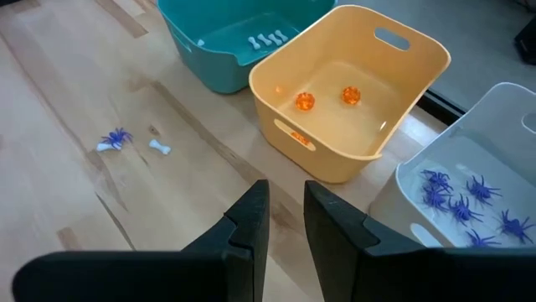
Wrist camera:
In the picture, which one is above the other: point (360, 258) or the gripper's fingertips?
the gripper's fingertips
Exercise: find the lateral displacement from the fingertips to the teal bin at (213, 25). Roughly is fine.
left: 89 mm
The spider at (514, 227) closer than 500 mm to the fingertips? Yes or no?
yes
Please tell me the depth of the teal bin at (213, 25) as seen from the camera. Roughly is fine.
401 mm
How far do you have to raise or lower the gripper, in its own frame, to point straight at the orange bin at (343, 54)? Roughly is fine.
up: 46 mm
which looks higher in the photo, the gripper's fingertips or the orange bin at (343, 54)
the orange bin at (343, 54)
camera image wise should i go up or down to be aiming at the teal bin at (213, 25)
up
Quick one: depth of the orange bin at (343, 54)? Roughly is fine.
375 mm
